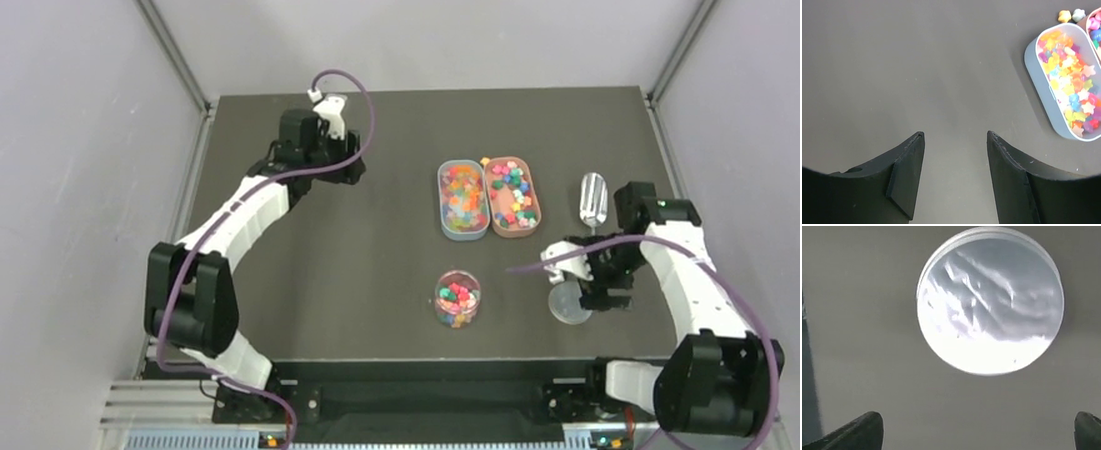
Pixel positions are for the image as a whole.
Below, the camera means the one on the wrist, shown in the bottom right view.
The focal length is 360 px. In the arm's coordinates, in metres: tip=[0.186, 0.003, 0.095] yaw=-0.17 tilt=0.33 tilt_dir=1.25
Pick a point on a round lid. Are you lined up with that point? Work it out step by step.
Round lid: at (990, 300)
Going straight down, the gripper lands at: (972, 343)
Gap right in the picture: about 0.010 m
Gap up in the picture: about 0.024 m
Picture right, in the arm's axes = (cos(yaw), sin(yaw)) = (cos(-0.17), sin(-0.17)) = (0.986, -0.169)
Picture up, in the arm's axes = (-sin(yaw), cos(yaw)) = (0.169, 0.986)
Move = gap right * picture right + gap up * picture up = 0.010 * (0.986, -0.169) + 0.024 * (0.169, 0.986) = (0.014, 0.022) m
New position = tip + move = (0.186, 0.003) + (0.014, 0.022) = (0.200, 0.025) m
Length of the move = sqrt(0.014^2 + 0.022^2) = 0.026 m
Lined up (within 0.02 m)? 0.026 >= 0.02, so no
